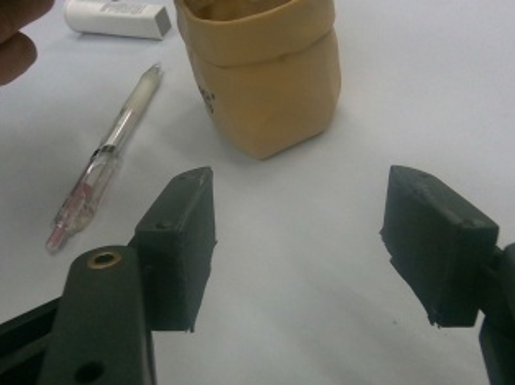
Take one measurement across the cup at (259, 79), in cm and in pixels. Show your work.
Real span ≈ 6.9 cm
Edge pixels: (195, 79), (340, 79)
Span in the image = 340 - 195 = 145 px
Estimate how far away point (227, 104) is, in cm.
16.3
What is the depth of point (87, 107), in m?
0.244
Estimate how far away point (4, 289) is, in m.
0.167
